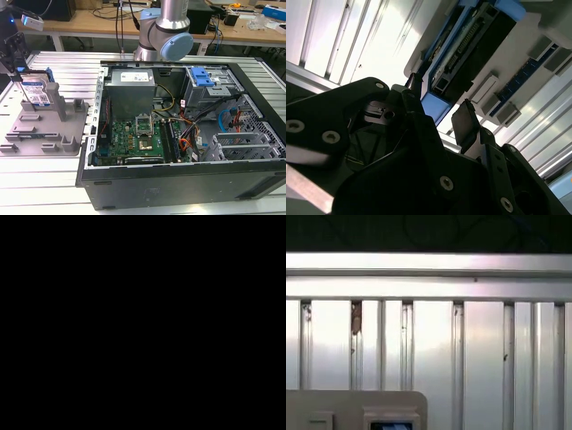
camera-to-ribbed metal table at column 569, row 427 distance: 305 millimetres.
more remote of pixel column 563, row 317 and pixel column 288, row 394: Pixel column 563, row 317.
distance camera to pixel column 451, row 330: 303 millimetres.
